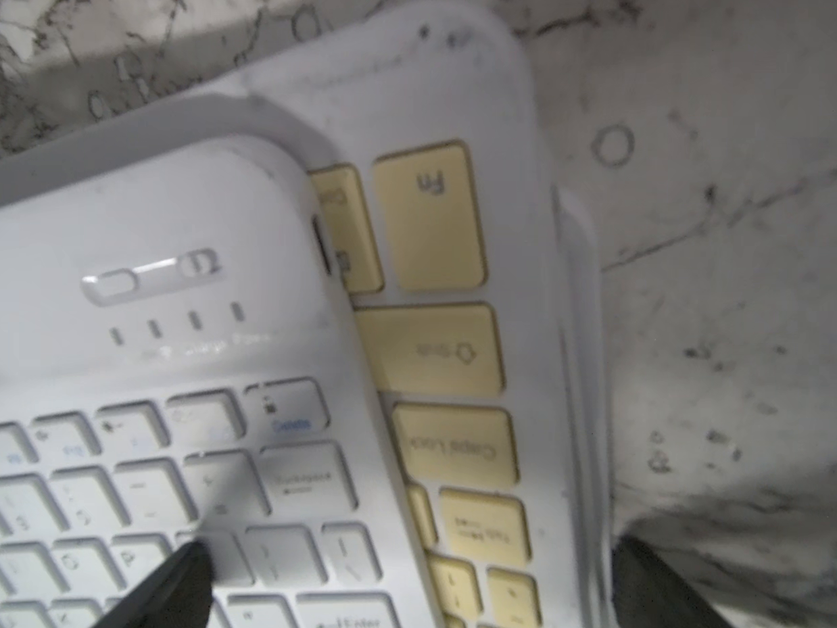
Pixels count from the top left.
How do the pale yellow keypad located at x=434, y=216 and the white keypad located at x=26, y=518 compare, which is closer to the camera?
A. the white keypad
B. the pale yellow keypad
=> B
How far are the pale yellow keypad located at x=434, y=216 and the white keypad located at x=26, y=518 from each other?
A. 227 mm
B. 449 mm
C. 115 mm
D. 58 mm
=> C
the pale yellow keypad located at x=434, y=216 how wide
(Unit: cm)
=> 1.4 cm
